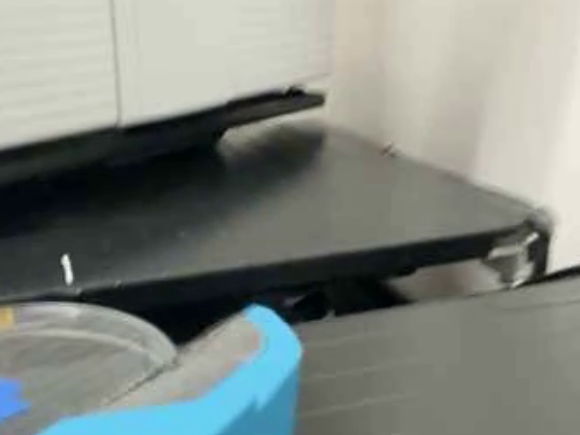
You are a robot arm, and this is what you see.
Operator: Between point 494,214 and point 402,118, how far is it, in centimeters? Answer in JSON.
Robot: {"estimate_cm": 21.2}
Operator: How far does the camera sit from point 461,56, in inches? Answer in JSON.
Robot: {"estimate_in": 19.4}
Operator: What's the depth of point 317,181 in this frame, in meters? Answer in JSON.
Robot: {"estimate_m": 0.402}
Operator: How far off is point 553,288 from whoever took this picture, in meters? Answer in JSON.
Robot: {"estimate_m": 0.235}
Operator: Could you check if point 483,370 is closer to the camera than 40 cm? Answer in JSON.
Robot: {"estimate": true}
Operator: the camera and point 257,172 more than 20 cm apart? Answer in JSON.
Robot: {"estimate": true}
